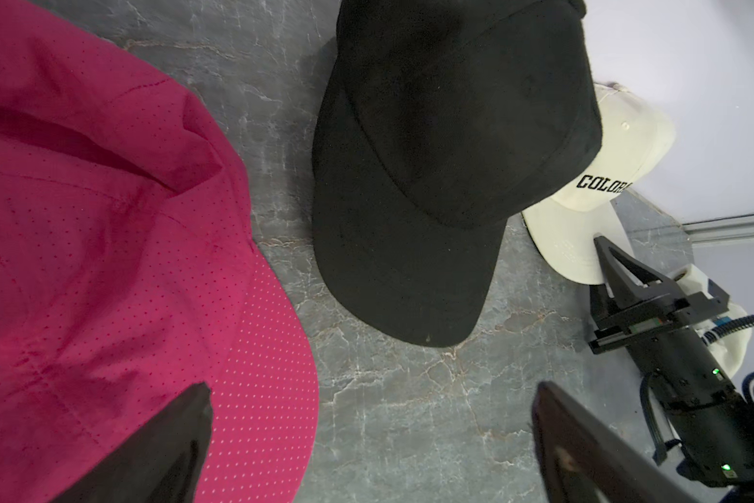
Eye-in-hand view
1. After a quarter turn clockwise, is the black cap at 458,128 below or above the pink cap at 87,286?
Below.
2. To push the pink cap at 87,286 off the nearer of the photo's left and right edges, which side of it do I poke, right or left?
Right.
